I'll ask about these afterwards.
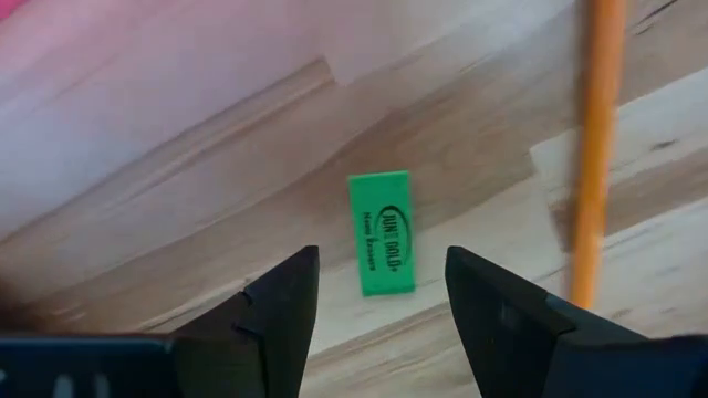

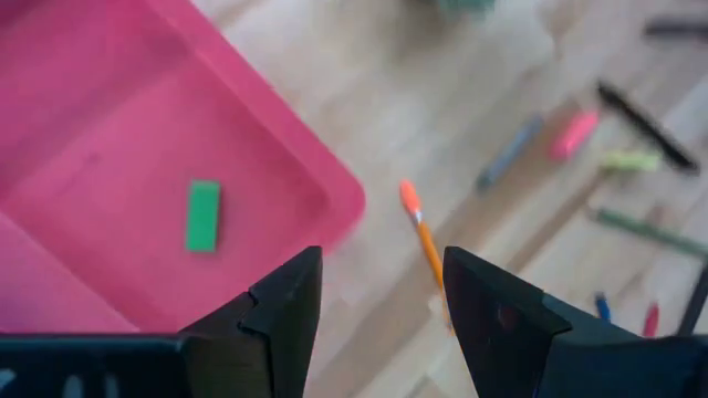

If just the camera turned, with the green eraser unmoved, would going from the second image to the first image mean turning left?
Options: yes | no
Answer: yes
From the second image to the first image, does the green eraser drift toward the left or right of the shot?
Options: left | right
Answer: right
